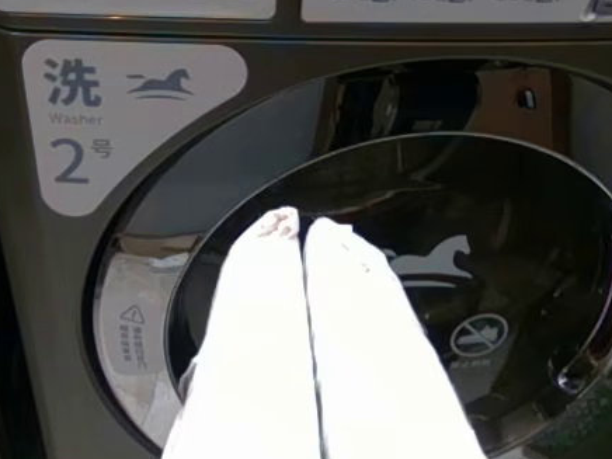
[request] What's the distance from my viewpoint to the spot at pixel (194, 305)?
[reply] 77.4 cm
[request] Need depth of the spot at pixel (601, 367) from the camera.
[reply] 87.9 cm
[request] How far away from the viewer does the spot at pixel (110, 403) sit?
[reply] 85.1 cm
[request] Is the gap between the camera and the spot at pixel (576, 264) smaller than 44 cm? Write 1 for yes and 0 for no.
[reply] 0
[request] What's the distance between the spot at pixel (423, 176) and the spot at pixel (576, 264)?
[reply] 17.5 cm
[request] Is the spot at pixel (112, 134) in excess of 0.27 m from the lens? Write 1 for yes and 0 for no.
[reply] 1
